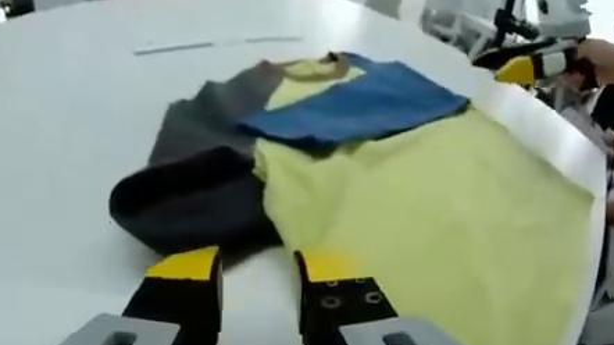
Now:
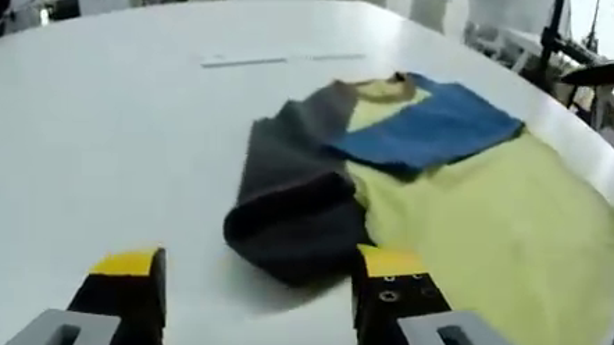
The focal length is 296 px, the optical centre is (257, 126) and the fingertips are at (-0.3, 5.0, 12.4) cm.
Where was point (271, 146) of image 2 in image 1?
[184, 127]
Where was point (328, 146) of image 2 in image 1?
[242, 125]
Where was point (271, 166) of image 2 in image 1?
[178, 144]
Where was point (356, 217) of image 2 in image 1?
[253, 193]
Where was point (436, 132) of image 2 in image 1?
[367, 109]
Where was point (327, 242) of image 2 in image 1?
[223, 219]
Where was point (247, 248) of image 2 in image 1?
[137, 223]
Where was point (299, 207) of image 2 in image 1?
[192, 181]
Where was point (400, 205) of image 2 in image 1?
[309, 180]
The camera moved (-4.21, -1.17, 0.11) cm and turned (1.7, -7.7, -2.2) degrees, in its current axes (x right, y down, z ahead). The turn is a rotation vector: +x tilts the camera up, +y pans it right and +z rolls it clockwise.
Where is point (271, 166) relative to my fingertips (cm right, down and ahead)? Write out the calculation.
In image 1: (178, 144)
Lens distortion: small
Corrected for the turn = (178, 144) rotated by (-1.7, 7.7, 2.2) degrees = (218, 150)
Shift in x = 218 − 271 = -53 px
Pixels from centre = 218 − 257 = -39 px
Depth = (focal length × move right − pixels from centre × move ahead) / shift = (296 × (-4.21) − (-39) × 0.11) / (-53) = (-1246.16 − (-4.29)) / (-53) = -1241.87 / (-53) = 23.4 cm
Right of the camera = (x − centre x) × depth / focal length = (271 − 257) × 23.4 / 296 = 1.1 cm
Down from the camera = (y − centre y) × depth / focal length = (166 − 126) × 23.4 / 296 = 3.2 cm
From the fingertips = (right, down, depth) − fingertips = (1.1, 3.2, 23.4) − (-0.3, 5.0, 12.4) = (1.4, -1.8, 11.0) cm
Between the fingers? no
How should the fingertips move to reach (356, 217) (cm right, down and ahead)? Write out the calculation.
In image 1: (253, 193)
Lens distortion: too large to triangulate
Depth by eye ≈ 17.4 cm
Right of the camera ≈ 6.3 cm
Down from the camera ≈ 5.8 cm
From the fingertips = (right, down, depth) − fingertips = (6.3, 5.8, 17.4) − (-0.3, 5.0, 12.4) = (6.6, 0.8, 5.0) cm
Between the fingers? no
